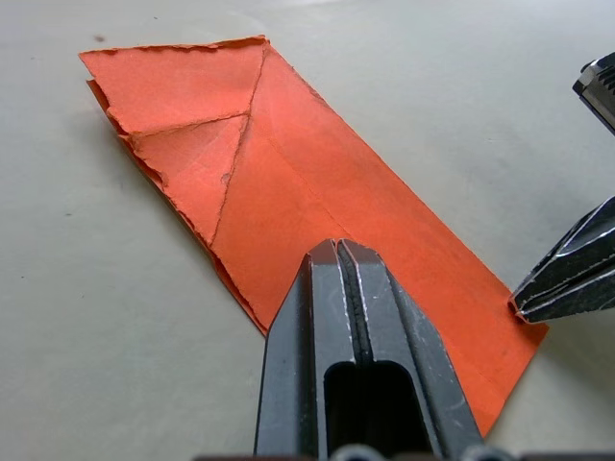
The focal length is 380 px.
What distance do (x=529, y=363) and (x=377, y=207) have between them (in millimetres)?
64

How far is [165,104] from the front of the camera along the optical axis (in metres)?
0.115

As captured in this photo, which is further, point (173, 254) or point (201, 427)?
point (173, 254)

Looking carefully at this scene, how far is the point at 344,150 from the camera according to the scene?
13.1 centimetres

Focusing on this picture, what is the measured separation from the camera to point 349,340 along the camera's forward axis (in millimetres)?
61

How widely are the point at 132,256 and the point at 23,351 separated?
3.0 centimetres

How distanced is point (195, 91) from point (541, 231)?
5.26 inches

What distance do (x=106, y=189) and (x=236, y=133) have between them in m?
0.041

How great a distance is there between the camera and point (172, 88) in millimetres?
121

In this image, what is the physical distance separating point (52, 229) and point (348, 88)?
0.118 meters

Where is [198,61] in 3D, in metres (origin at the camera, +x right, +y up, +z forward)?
(-0.039, 0.060, 0.135)

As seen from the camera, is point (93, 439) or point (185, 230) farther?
point (185, 230)

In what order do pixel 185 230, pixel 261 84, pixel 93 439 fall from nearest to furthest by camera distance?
1. pixel 93 439
2. pixel 185 230
3. pixel 261 84

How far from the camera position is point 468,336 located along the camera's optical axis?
102mm

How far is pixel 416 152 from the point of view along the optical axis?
148mm

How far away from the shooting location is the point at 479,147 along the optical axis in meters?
0.159

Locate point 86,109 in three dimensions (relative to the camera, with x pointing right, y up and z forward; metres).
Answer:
(-0.069, 0.037, 0.116)

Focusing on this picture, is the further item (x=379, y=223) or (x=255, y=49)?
(x=255, y=49)

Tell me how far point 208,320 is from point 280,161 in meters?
0.054

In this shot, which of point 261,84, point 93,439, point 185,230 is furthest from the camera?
point 261,84

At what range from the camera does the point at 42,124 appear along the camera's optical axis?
11.0cm

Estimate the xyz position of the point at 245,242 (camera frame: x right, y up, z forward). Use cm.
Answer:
(-1.6, -0.3, 9.8)

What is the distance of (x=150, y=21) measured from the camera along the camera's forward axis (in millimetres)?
145
